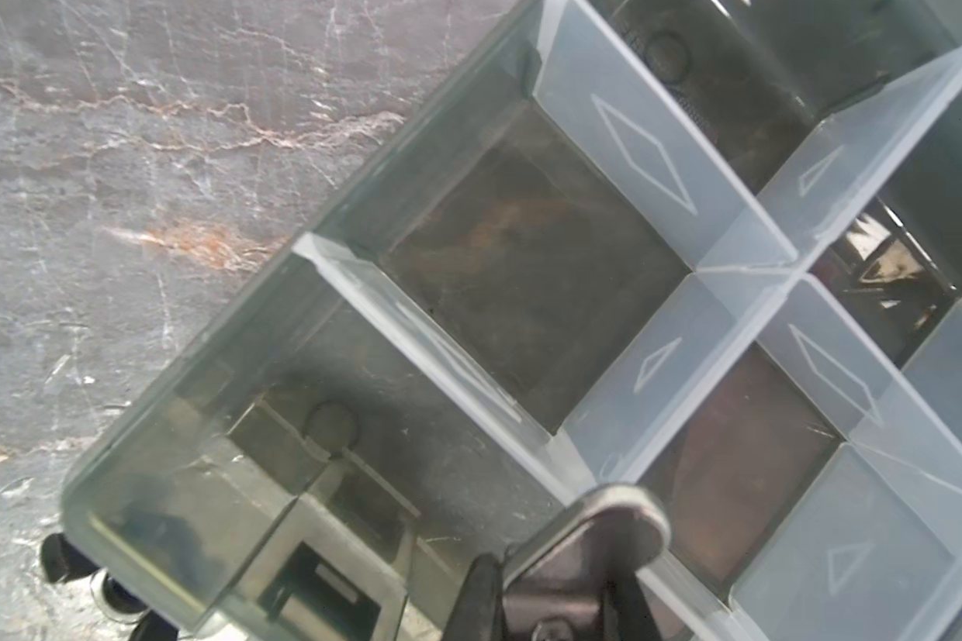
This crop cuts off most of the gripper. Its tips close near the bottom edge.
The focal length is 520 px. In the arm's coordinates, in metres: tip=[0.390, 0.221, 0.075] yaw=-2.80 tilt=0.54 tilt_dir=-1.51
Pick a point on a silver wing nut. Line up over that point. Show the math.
Silver wing nut: at (593, 525)
Going straight down, the gripper lands at: (556, 597)
Gap right in the picture ≈ 0.003 m
Gap up in the picture ≈ 0.018 m
Picture right, in the arm's axes = (cos(yaw), sin(yaw)) = (cos(-2.80), sin(-2.80)) = (-0.942, -0.335)
Picture up, in the arm's axes = (-sin(yaw), cos(yaw)) = (0.335, -0.942)
Move = gap right × picture right + gap up × picture up = 0.003 × (-0.942, -0.335) + 0.018 × (0.335, -0.942) = (0.003, -0.018) m
New position = tip + move = (0.390, 0.221) + (0.003, -0.018) = (0.393, 0.203) m
Distance to move = √(0.003² + (-0.018)²) = 0.018 m
Lined up to begin with (within 0.02 m)? 0.018 < 0.02, so yes
